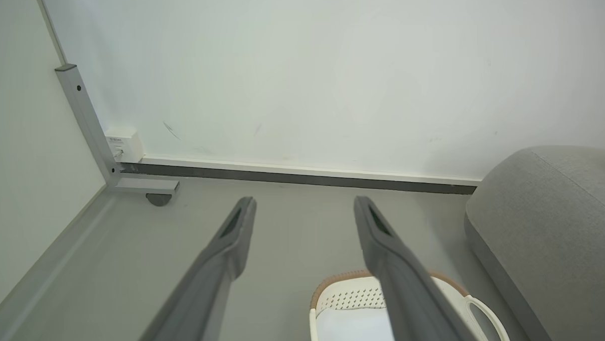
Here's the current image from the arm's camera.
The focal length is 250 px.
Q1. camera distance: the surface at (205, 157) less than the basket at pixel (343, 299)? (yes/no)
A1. No.

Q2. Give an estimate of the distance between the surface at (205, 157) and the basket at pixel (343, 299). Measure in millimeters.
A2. 613 millimetres.

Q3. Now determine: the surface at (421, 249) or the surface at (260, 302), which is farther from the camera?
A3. The surface at (421, 249).

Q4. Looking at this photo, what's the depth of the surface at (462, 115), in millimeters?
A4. 753 millimetres.

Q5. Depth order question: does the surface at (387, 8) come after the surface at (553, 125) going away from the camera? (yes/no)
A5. No.

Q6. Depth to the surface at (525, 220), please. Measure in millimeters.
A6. 494 millimetres.

